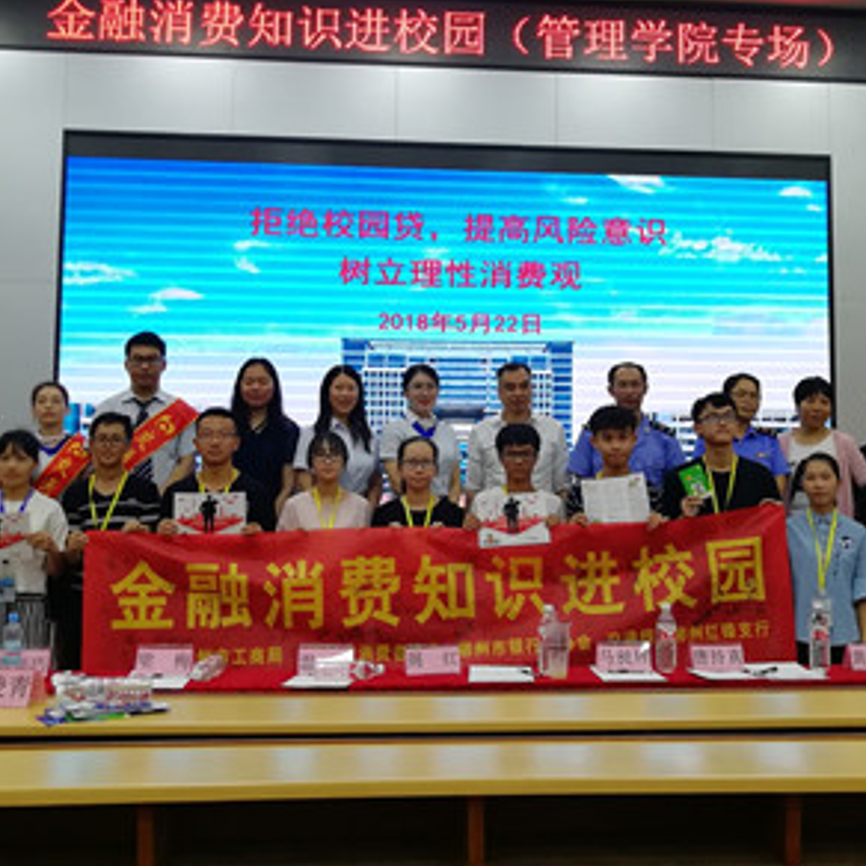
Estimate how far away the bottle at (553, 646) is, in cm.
390.9
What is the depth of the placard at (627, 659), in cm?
400.3
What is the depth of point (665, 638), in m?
3.907
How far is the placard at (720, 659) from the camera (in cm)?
402.6
